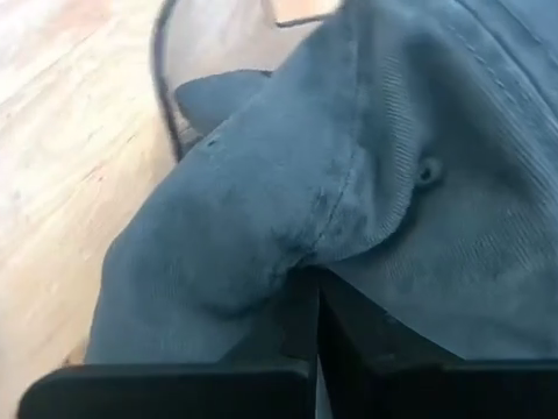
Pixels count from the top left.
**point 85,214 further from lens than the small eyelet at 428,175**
yes

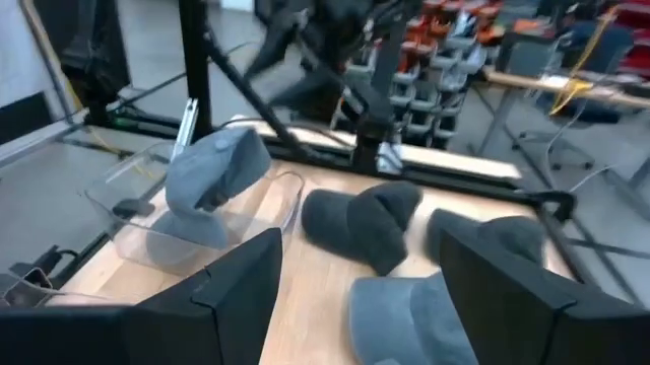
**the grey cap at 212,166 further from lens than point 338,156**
no

